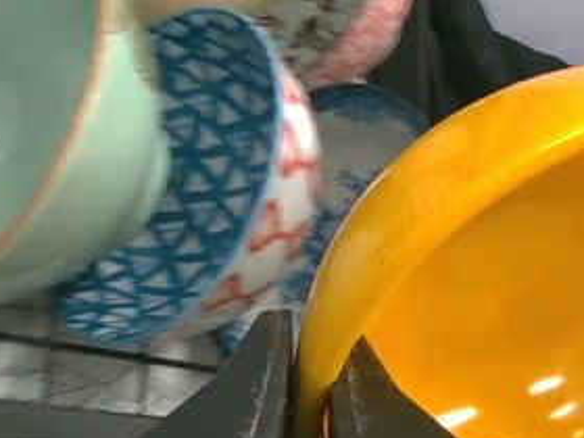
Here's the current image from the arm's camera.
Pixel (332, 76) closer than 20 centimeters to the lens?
No.
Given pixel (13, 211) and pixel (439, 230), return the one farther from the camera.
Pixel (13, 211).
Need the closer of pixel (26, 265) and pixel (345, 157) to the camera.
Pixel (26, 265).
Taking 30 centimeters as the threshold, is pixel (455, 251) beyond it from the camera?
No.
